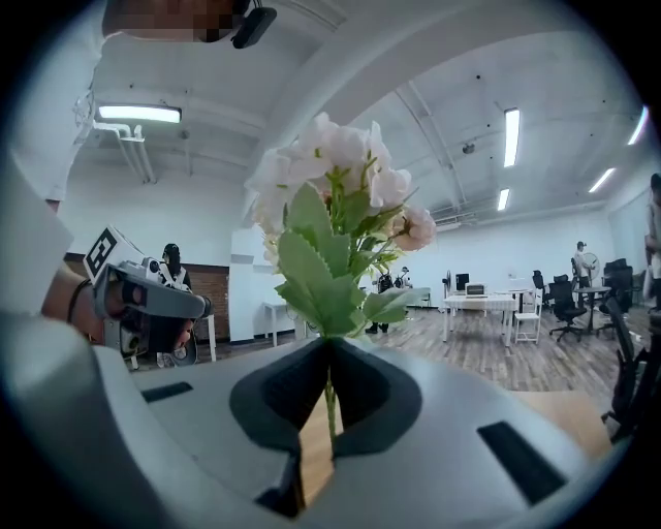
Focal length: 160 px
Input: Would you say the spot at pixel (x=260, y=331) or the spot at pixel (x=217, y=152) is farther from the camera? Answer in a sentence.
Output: Comparing the spot at pixel (x=260, y=331) with the spot at pixel (x=217, y=152), the object at greater depth is the spot at pixel (x=260, y=331).
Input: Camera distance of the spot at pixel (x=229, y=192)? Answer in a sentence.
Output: The distance between the lens and the spot at pixel (x=229, y=192) is 2.56 meters.
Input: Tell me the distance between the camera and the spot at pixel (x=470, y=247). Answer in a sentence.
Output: In camera coordinates, the spot at pixel (x=470, y=247) has a depth of 3.98 meters.
